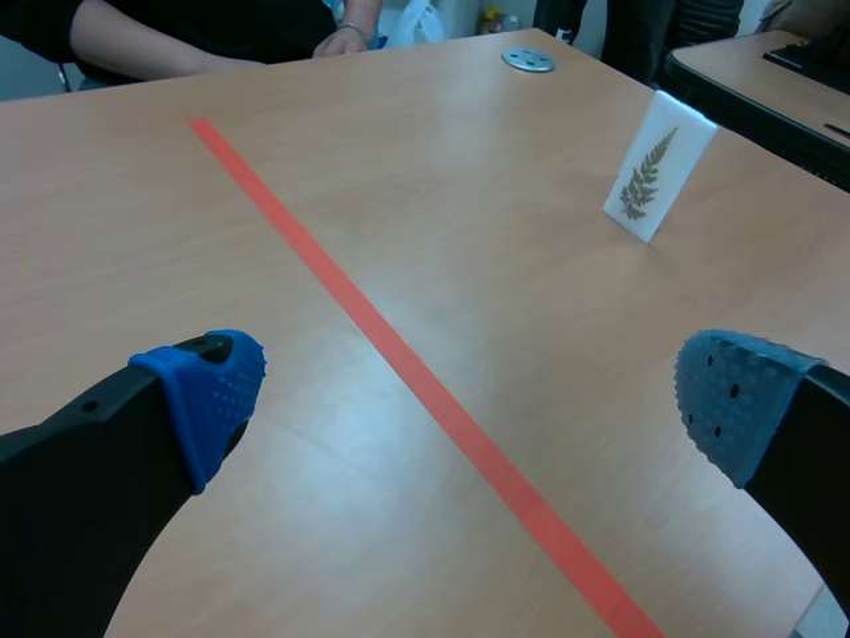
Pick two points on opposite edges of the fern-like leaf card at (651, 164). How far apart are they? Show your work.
Real size ≈ 5.9 cm
Edges: (627, 151), (684, 184)
Size in pixels = √((684 − 627)² + (184 − 151)²) = 66 px
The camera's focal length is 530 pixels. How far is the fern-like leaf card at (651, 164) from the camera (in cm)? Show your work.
Depth = focal length × real size ÷ size in pixels = 530 × 5.9 ÷ 66 = 47.4 cm
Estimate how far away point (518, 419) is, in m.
0.318
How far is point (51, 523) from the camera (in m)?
0.063
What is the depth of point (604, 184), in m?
0.510
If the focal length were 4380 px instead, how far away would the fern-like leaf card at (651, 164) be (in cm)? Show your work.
Depth = focal length × real size ÷ size in pixels = 4380 × 5.9 ÷ 66 = 391.5 cm
